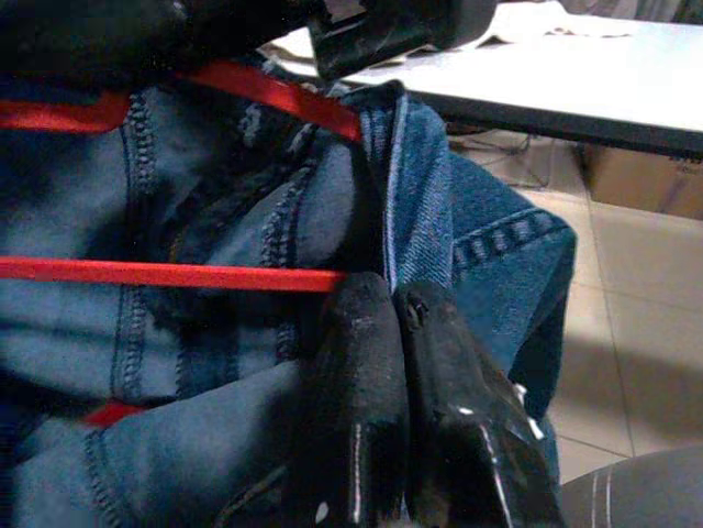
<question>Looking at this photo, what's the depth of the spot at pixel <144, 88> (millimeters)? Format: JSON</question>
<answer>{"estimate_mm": 128}</answer>
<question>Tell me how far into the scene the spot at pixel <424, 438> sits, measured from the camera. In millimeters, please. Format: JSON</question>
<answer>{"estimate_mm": 60}</answer>
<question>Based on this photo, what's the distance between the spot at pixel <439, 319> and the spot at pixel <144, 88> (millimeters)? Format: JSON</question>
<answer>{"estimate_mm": 109}</answer>
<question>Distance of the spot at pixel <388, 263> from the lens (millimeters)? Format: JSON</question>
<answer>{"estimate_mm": 106}</answer>
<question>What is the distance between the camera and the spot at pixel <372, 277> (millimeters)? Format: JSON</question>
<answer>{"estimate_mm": 96}</answer>
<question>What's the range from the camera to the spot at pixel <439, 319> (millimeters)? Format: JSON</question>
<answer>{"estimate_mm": 76}</answer>
